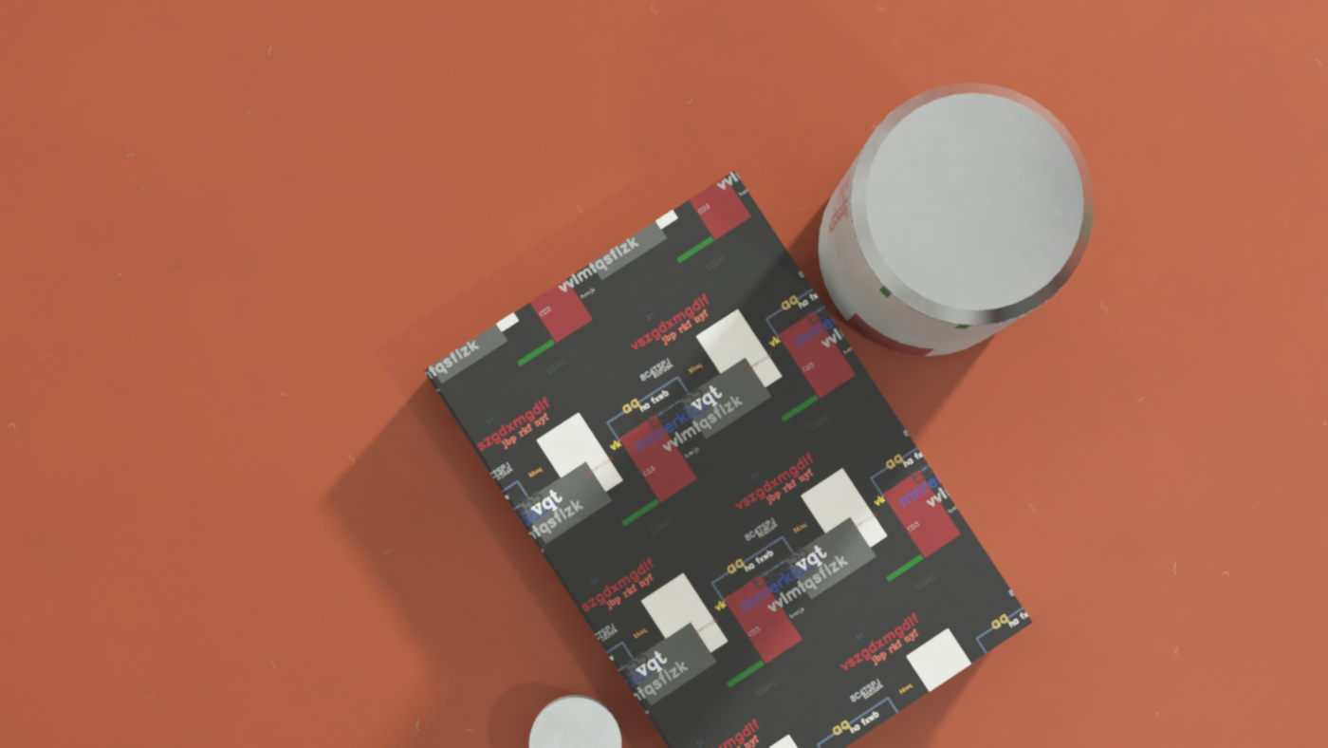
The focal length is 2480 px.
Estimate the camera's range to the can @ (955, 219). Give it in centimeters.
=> 74.5
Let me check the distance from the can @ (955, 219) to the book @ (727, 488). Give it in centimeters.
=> 13.2
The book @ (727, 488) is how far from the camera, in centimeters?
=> 82.1
